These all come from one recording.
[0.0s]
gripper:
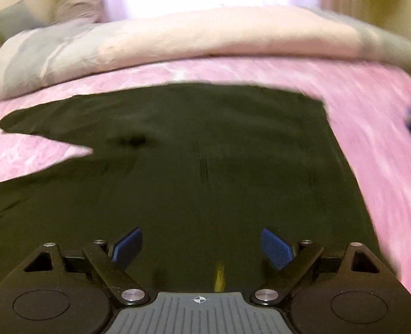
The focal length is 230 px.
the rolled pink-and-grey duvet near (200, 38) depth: 23.4 in
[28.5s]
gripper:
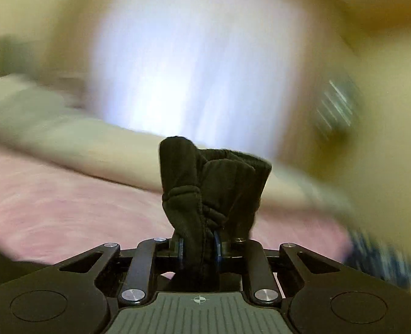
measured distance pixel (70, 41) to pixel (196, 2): 46.5 in
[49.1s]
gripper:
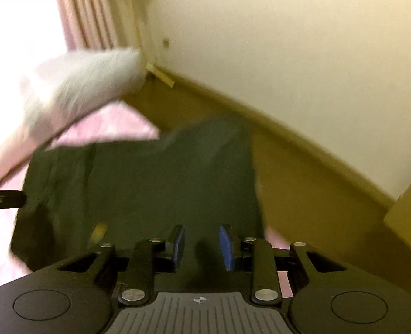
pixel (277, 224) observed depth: 33.0 in
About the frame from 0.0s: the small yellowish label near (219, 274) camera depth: 6.9 in
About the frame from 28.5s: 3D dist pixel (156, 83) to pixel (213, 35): 25.1 in
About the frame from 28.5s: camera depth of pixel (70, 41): 62.0 in
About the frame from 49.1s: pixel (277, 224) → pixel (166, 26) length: 56.7 in
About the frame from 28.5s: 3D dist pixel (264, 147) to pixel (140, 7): 65.9 in
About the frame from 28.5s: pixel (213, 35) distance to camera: 66.0 in
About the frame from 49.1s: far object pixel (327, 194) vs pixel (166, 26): pixel (166, 26)
